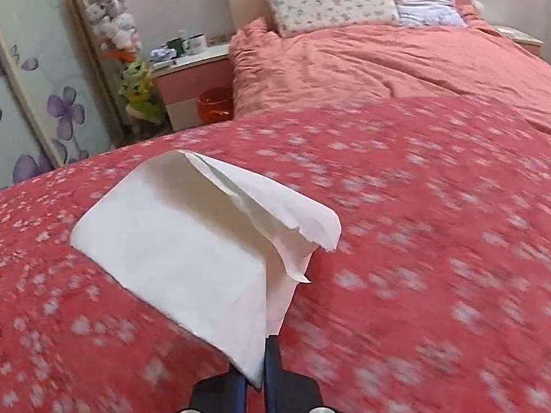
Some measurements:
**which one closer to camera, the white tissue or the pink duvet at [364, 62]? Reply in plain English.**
The closer one is the white tissue.

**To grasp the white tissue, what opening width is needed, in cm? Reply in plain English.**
Somewhere near 7.6 cm.

